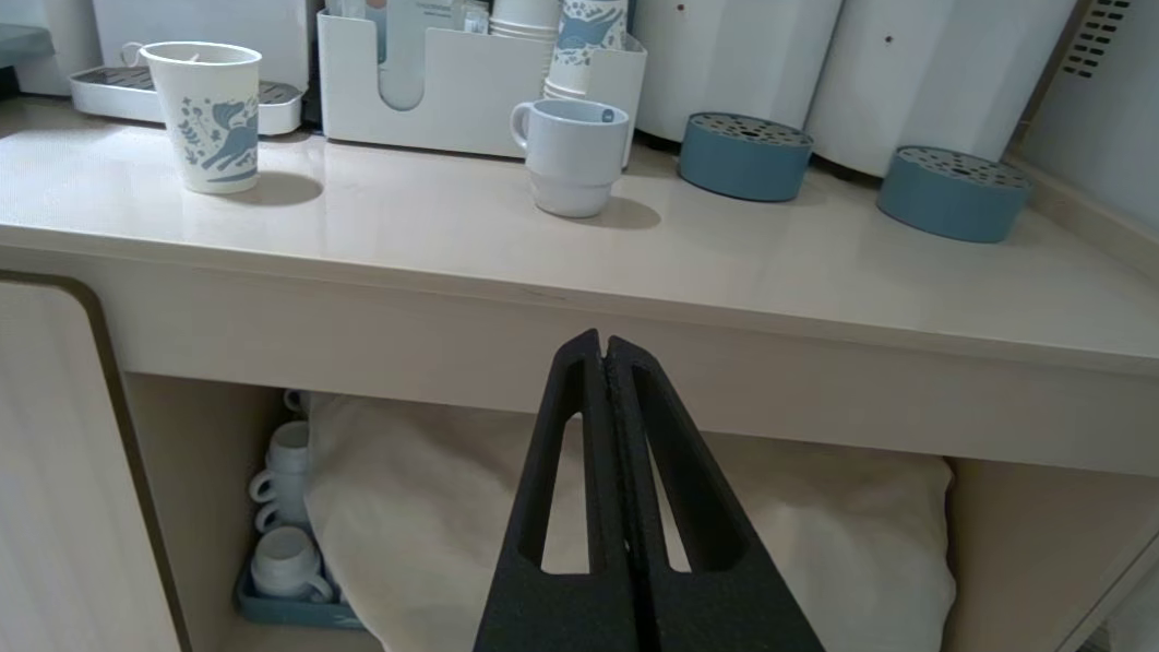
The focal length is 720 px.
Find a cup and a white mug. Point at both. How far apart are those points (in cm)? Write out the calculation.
Cup: at (204, 72), depth ≈ 45.6 cm
White mug: at (286, 561), depth ≈ 76.3 cm
Offset across the image ≈ 39.4 cm
Depth offset = 76.3 − 45.6 = 30.7 cm
Distance = √(offset across the image² + depth offset²) = √(39.4² + 30.7²) = 49.9 cm
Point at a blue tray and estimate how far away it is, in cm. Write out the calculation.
Location: (262, 611)
Edges: (236, 588), (339, 629)
Size in pixels = √((339 − 236)² + (629 − 588)²) = 111 px
Real size ≈ 11.9 cm
Distance = focal length × real size / size in pixels = 720 × 11.9 / 111 = 77.2 cm
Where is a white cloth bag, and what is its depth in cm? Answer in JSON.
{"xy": [417, 463], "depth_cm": 74.9}
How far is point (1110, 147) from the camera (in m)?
0.703
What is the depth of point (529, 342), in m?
0.477
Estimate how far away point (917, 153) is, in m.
0.674
